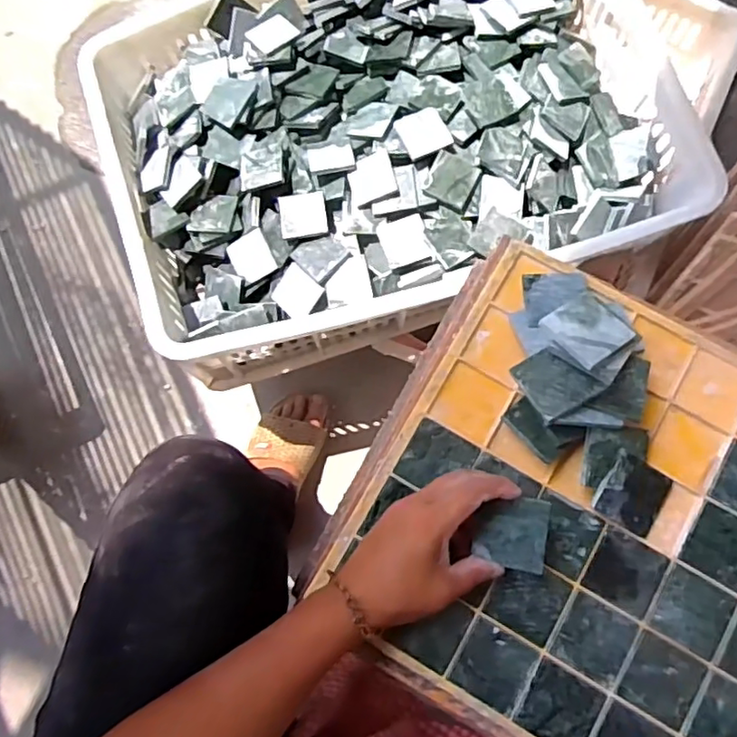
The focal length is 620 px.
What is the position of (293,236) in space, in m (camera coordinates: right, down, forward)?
(-0.081, -0.142, 0.672)

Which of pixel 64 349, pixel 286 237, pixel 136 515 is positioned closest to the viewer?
pixel 136 515

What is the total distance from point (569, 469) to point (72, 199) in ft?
2.435

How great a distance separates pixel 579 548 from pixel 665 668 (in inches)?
3.75

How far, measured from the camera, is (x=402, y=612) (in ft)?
1.302

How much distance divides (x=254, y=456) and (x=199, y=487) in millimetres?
391

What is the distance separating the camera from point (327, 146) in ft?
2.252

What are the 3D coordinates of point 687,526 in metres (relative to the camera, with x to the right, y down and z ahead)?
(0.234, 0.116, 0.455)

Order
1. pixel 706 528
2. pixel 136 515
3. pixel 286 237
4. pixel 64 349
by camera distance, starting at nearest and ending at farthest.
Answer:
pixel 136 515 < pixel 706 528 < pixel 286 237 < pixel 64 349

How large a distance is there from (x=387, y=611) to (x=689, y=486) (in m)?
0.245

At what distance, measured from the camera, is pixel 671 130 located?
66.3cm

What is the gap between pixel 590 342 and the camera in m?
0.432

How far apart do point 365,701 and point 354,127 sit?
0.583 metres

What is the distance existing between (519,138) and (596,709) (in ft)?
1.786

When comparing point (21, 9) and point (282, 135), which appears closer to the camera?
point (282, 135)

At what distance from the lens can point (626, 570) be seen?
1.464ft

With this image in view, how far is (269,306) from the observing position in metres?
0.684

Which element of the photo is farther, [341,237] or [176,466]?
[341,237]

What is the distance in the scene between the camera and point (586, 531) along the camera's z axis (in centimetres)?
45.6

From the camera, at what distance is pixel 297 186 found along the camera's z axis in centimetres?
67.9

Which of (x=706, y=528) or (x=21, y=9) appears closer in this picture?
(x=706, y=528)

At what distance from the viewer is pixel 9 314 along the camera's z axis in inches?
31.85

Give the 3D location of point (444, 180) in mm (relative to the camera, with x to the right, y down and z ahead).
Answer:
(81, -201, 667)
